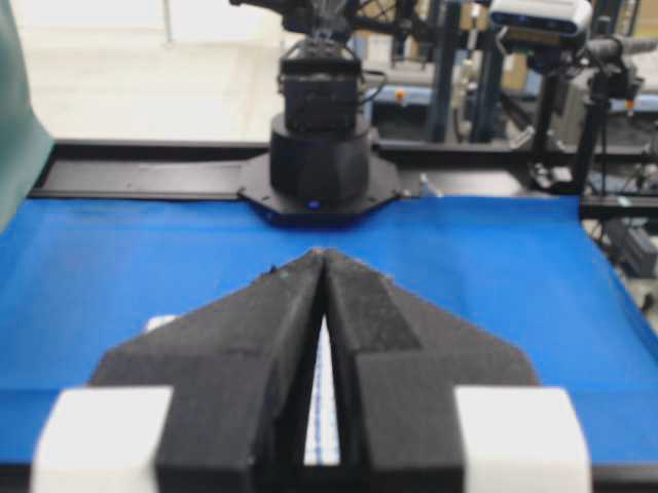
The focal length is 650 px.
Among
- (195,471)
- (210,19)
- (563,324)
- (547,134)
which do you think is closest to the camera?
(195,471)

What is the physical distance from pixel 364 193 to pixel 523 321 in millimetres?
275

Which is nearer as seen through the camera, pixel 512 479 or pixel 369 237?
pixel 512 479

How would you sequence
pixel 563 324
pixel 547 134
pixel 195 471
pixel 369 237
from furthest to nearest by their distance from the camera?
pixel 547 134, pixel 369 237, pixel 563 324, pixel 195 471

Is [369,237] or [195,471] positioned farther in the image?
[369,237]

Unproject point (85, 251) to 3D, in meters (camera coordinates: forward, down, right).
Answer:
(0.712, 0.009, -0.252)

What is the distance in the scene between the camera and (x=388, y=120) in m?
2.112

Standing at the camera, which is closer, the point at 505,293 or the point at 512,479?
the point at 512,479

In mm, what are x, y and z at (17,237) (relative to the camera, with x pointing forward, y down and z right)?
(734, -5, -337)

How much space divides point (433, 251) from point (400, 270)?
58 millimetres

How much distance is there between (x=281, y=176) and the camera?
79.6 centimetres

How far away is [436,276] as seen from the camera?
2.245 ft

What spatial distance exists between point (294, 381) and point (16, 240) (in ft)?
2.286

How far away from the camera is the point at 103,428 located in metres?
0.073

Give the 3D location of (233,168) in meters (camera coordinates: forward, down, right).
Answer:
(0.905, -0.102, -0.116)

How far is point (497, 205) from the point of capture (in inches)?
31.73

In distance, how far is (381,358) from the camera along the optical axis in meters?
0.087

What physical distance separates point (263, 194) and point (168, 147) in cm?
20.5

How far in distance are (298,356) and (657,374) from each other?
537 mm

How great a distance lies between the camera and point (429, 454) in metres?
0.071

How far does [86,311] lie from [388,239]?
334mm

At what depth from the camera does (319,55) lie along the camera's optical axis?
2.401 feet

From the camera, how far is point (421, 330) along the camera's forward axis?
0.102m
